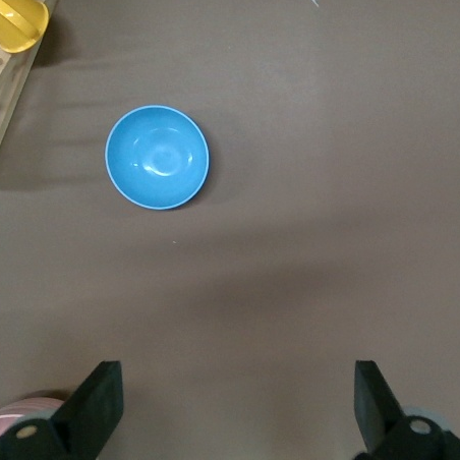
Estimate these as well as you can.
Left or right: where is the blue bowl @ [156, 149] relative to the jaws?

left

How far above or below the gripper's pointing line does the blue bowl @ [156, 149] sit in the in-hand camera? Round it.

up by 13 centimetres

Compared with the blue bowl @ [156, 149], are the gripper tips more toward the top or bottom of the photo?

bottom

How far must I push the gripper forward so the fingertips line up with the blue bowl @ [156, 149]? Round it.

40 centimetres

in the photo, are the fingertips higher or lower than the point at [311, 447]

higher

